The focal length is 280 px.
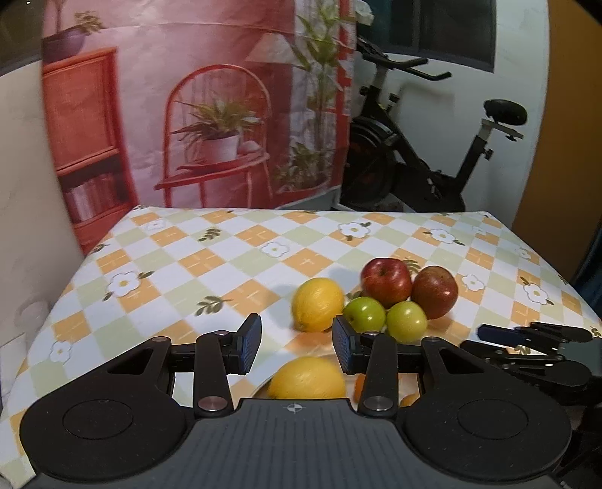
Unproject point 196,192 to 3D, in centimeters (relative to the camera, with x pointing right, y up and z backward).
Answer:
(-32.3, 20.6, -87.5)

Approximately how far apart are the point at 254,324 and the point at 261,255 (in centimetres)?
29.8

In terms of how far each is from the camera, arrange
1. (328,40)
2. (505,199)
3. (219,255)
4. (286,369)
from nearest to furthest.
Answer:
1. (286,369)
2. (219,255)
3. (328,40)
4. (505,199)

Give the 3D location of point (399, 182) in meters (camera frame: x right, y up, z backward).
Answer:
(0.532, 0.367, -1.341)

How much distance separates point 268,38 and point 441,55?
1.072m

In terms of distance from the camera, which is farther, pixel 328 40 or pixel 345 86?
pixel 345 86

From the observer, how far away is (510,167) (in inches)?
42.20

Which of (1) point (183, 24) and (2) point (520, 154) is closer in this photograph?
(1) point (183, 24)

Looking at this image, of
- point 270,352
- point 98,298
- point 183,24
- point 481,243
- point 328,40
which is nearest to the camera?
point 270,352

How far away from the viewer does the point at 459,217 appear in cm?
57.9

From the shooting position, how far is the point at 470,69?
0.990 meters

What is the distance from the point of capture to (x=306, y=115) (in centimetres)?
106.6

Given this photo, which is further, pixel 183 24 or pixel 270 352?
pixel 183 24

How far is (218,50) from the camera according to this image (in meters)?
0.670

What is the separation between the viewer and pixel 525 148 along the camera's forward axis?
971mm

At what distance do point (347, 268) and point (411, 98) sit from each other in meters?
1.401

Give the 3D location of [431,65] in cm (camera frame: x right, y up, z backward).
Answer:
(73.4, 101.5, -112.4)

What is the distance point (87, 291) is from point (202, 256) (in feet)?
0.633

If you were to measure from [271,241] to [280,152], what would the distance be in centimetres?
71.9

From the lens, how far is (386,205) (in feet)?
4.970

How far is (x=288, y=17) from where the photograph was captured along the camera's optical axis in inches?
29.71

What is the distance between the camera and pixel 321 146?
3.967ft

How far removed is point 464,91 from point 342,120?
69.2 centimetres
